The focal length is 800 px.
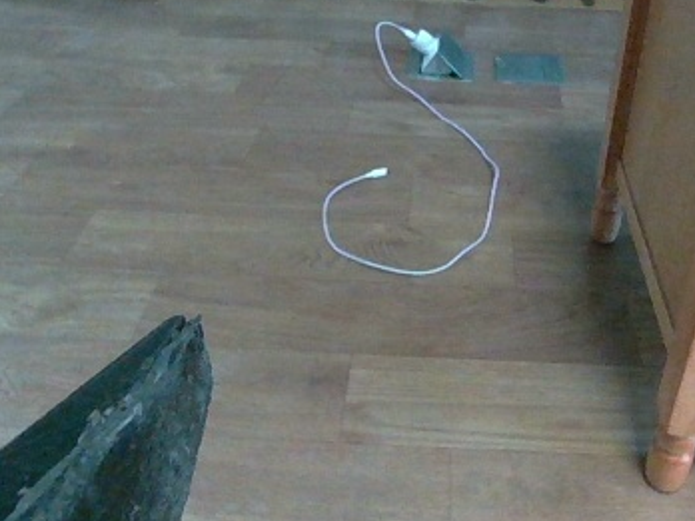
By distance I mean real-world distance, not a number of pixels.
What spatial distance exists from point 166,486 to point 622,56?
0.82 meters

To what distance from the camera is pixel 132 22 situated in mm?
1557

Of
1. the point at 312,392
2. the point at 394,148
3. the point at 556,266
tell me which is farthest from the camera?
the point at 394,148

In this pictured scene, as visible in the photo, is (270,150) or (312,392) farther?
(270,150)

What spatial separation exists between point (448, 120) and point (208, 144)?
36.7 centimetres

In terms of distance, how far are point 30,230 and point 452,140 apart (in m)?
0.59

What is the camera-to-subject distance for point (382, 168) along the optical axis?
1135mm

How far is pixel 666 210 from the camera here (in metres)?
0.67

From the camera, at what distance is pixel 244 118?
126.0 cm

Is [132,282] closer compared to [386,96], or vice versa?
[132,282]

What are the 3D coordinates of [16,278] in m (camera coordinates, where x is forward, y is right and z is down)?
(0.989, -0.384, 0.018)

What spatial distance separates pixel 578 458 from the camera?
737 mm

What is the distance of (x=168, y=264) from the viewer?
0.99 metres

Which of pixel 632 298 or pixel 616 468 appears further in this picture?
pixel 632 298

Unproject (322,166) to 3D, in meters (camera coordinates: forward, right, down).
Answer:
(1.145, -0.034, -0.135)

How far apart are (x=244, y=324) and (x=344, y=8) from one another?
909mm

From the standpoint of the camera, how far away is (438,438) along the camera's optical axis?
0.77 meters

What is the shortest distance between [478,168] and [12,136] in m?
0.69

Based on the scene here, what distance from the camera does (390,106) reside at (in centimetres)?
127.9

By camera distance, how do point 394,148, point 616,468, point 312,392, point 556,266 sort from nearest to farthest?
point 616,468, point 312,392, point 556,266, point 394,148

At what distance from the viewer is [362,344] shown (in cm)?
87.4

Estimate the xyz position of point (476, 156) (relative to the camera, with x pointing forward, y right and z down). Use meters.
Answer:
(1.151, 0.190, -0.152)

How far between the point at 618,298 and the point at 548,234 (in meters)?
0.14
